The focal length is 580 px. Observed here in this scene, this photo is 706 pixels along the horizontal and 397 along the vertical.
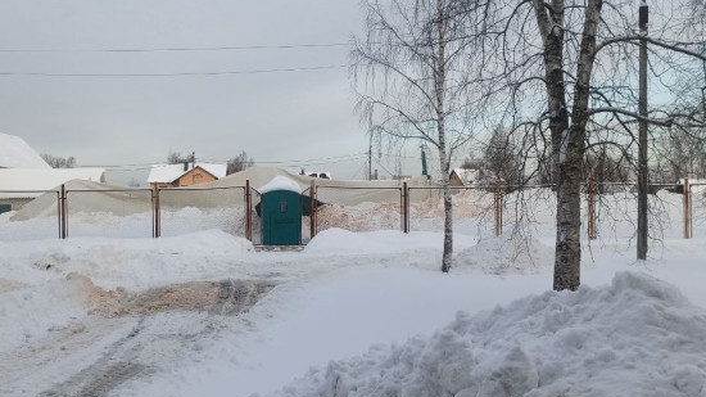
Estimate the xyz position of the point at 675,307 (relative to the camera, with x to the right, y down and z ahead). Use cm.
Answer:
(196, 67, 364)

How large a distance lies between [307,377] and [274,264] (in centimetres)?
1029

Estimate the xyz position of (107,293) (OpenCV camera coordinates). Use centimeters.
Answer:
(-477, 184, 1100)

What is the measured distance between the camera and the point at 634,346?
3304mm

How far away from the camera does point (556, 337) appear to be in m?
3.60

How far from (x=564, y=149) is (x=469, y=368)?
4463 millimetres

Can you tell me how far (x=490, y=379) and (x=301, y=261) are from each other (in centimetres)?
1256

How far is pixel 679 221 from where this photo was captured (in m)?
26.0

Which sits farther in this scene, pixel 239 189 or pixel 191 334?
pixel 239 189

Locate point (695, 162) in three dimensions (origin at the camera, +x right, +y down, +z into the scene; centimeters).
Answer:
(410, -42, 726)

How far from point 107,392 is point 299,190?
16191 millimetres

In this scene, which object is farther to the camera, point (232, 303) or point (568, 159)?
point (232, 303)

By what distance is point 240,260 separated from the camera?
53.0 feet

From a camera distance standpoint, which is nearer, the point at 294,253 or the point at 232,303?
the point at 232,303

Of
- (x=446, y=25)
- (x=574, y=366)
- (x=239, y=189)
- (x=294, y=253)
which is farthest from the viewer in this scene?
(x=239, y=189)

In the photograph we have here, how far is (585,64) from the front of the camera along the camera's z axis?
717 centimetres

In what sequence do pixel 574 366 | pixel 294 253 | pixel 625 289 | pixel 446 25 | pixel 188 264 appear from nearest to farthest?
pixel 574 366 → pixel 625 289 → pixel 446 25 → pixel 188 264 → pixel 294 253

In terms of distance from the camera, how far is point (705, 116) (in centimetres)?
667

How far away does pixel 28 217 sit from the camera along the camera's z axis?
84.6 feet

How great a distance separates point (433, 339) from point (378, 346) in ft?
4.78

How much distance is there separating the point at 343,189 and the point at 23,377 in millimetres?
19714

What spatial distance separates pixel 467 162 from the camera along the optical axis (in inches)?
390

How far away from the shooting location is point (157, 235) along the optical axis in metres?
20.7
